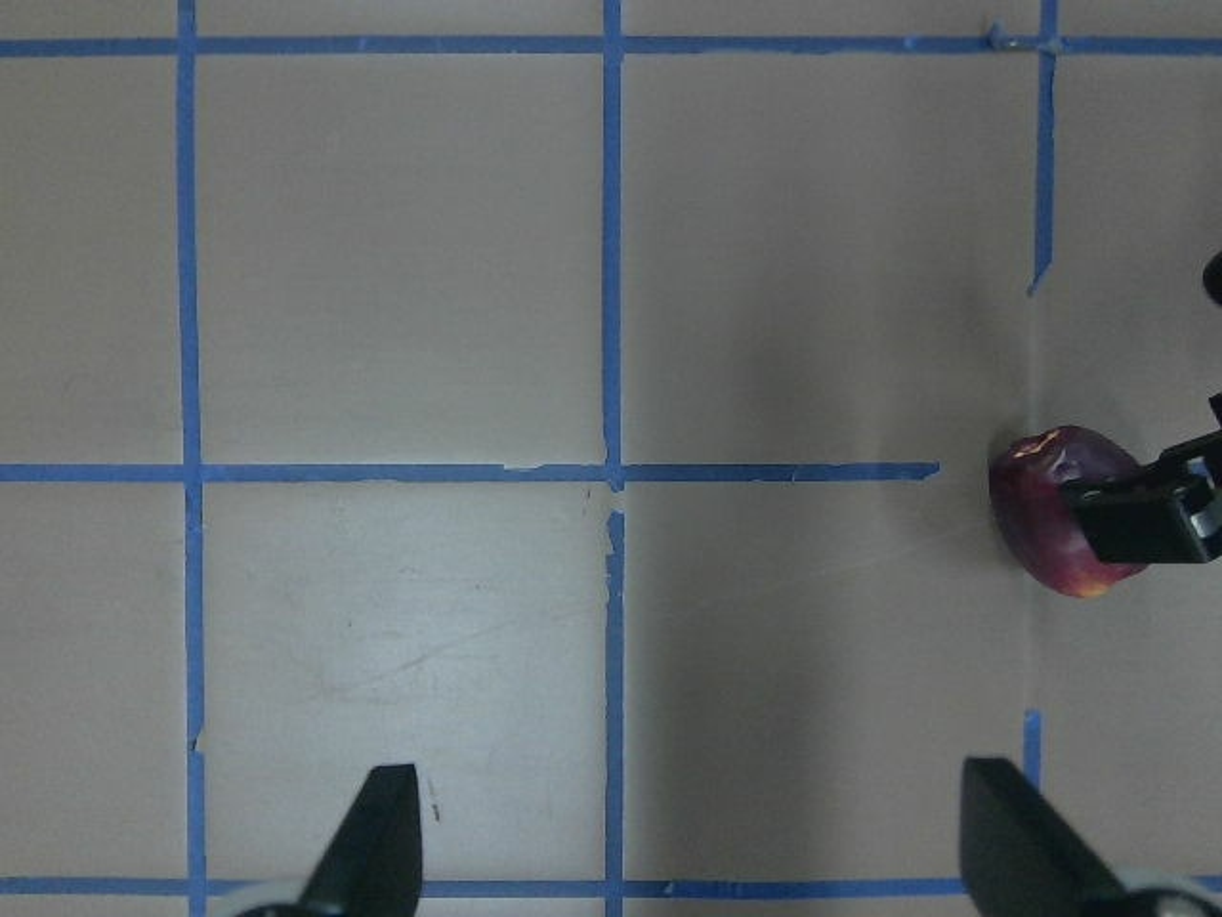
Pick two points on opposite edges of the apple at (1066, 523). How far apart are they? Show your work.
Real span ≈ 8.7 cm
Edge pixels: (1061, 426), (1070, 594)
Span in pixels = √((1070 − 1061)² + (594 − 426)²) = 168 px
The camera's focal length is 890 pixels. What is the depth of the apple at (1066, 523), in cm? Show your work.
Distance = focal length × real span ÷ span in pixels = 890 × 8.7 ÷ 168 = 46.1 cm
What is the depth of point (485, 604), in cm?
50.7
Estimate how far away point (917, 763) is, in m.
0.509
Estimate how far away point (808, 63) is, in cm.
49.7
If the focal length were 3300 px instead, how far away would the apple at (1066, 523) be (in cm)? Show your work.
Distance = focal length × real span ÷ span in pixels = 3300 × 8.7 ÷ 168 = 170.9 cm
